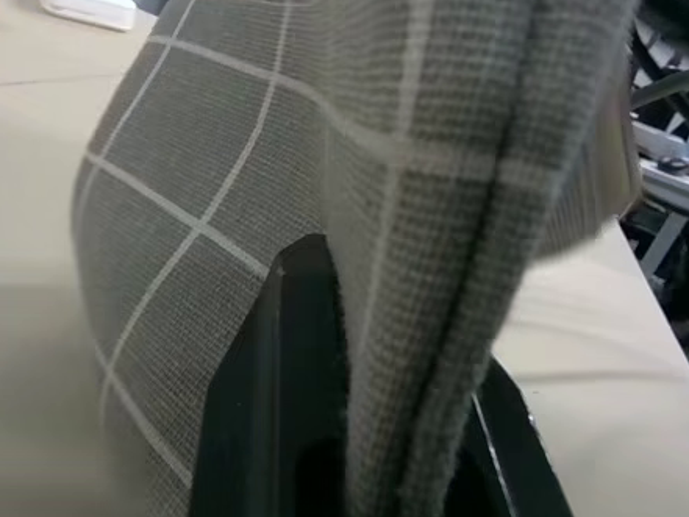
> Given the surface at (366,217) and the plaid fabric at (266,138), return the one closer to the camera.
surface at (366,217)
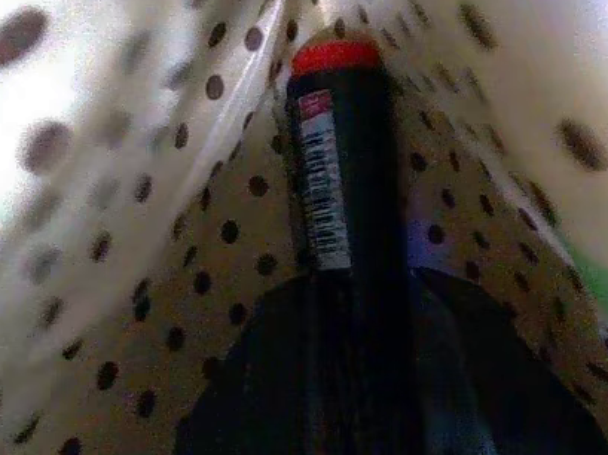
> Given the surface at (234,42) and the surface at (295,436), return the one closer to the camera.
surface at (295,436)
